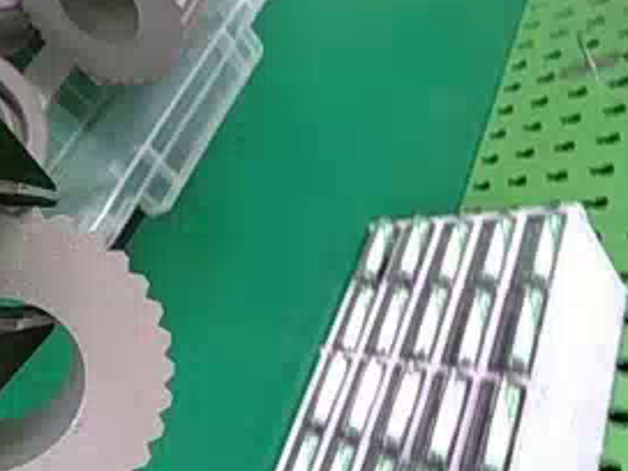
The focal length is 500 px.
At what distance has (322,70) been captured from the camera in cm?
57.0

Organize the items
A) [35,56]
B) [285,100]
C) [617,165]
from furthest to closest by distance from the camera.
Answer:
[617,165], [285,100], [35,56]

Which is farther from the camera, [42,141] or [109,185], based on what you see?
[42,141]

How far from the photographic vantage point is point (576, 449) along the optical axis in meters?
0.426

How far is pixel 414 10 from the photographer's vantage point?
2.308 ft

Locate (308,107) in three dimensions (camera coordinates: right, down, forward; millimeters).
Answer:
(-8, -139, 550)

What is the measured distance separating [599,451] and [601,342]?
0.313 ft

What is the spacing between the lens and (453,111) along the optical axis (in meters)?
0.756

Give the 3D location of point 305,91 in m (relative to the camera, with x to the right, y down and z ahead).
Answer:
(-0.010, -0.156, 0.550)

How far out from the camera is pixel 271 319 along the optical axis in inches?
19.37

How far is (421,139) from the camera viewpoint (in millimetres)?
696

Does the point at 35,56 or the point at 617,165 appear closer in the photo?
the point at 35,56

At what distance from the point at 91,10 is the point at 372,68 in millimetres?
401

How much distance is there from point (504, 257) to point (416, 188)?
235 millimetres

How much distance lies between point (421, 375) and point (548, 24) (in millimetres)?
707

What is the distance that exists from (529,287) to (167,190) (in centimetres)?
30.5

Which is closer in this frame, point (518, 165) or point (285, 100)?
point (285, 100)

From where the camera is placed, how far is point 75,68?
36.6 centimetres

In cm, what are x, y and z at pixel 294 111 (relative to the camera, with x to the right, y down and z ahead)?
(-2.2, -13.1, 53.5)

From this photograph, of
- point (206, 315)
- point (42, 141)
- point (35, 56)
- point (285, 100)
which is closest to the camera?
point (42, 141)

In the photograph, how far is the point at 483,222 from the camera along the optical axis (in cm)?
50.4

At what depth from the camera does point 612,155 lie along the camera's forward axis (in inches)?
25.63

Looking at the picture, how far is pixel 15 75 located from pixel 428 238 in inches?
15.63
